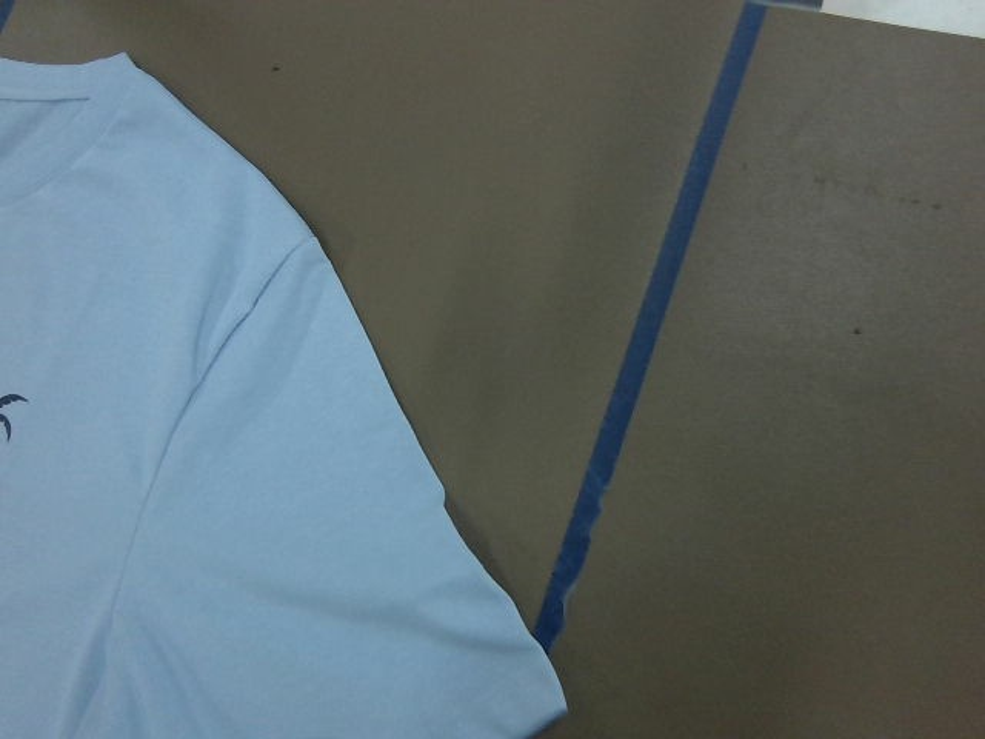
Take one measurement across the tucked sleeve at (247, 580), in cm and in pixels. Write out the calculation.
Physical size: about 15.8 cm
Endpoints: (103, 660), (436, 477)
Size in pixels = sqrt((436 - 103)^2 + (660 - 477)^2) = 380 px
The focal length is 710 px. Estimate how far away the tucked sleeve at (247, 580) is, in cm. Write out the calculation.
Distance = focal length * physical size / size in pixels = 710 * 15.8 / 380 = 29.5 cm
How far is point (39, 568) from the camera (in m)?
0.306
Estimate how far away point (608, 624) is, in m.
0.265
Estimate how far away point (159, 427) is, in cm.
31.7
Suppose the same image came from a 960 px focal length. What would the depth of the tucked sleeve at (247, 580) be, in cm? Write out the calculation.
Distance = focal length * physical size / size in pixels = 960 * 15.8 / 380 = 39.9 cm
